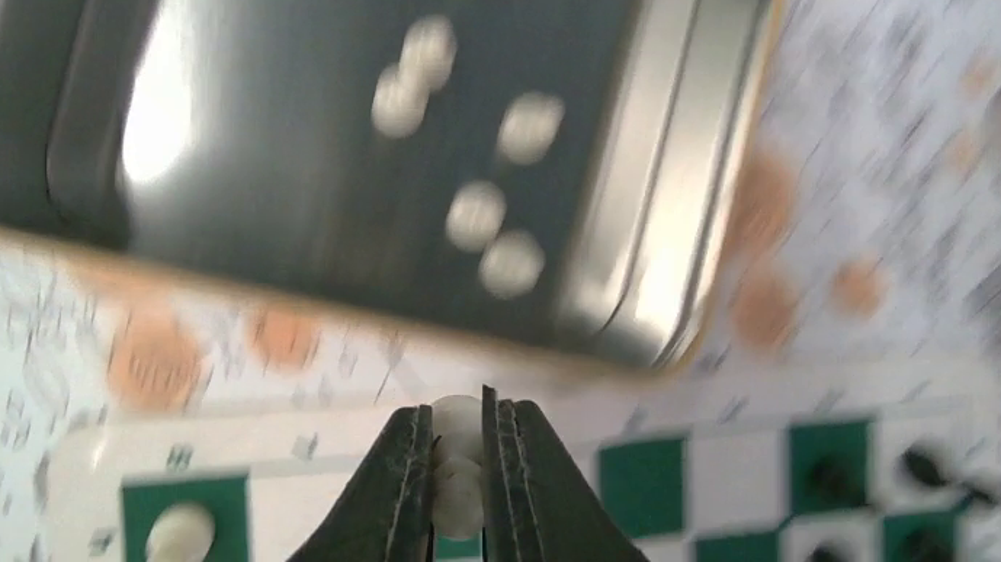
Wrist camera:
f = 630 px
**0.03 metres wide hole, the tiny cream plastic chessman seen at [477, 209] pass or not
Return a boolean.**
true

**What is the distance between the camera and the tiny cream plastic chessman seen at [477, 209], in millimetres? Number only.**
197

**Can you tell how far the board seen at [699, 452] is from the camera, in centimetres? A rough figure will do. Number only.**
22

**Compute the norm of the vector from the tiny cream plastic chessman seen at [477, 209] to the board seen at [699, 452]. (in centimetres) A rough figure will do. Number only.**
12

